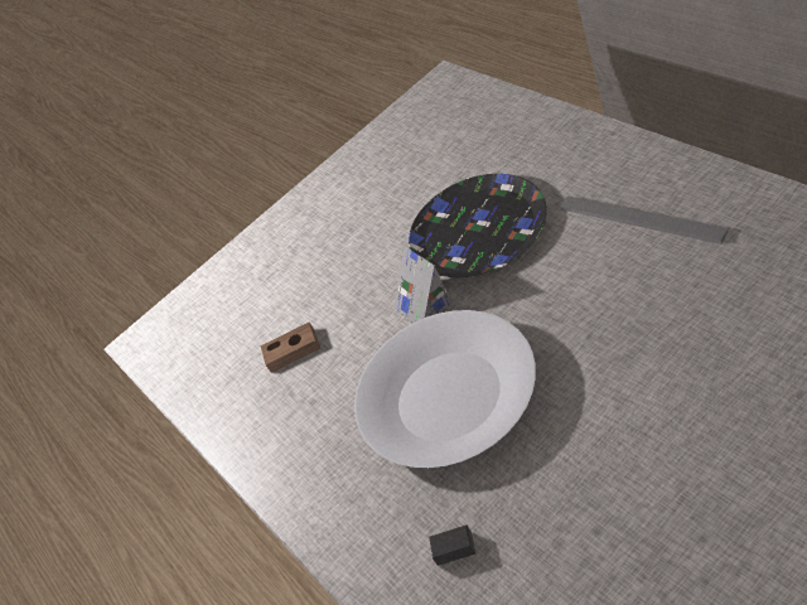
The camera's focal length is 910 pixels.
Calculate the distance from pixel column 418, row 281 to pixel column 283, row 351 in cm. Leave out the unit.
18
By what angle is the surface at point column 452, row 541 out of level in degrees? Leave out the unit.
0
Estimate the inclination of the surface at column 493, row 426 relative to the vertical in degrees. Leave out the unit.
62
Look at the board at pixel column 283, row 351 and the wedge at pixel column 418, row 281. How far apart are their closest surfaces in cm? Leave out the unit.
9
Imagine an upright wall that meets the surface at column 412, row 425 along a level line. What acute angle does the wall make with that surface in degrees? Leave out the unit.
88
